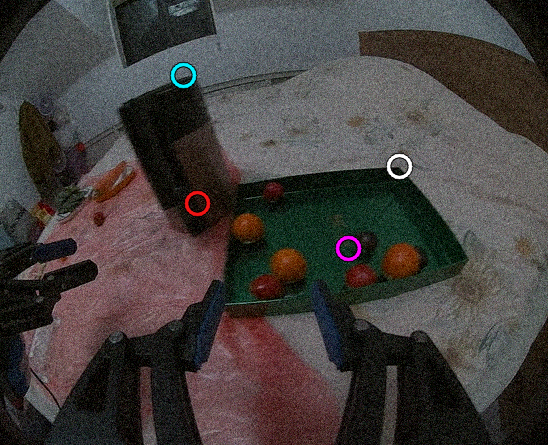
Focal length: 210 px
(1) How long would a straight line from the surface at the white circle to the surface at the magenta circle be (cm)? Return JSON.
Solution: {"answer_cm": 25.3}
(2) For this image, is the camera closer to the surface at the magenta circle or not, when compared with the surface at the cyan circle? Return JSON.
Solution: {"answer": true}
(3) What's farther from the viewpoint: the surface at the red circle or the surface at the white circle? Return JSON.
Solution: {"answer": "surface at the white circle"}
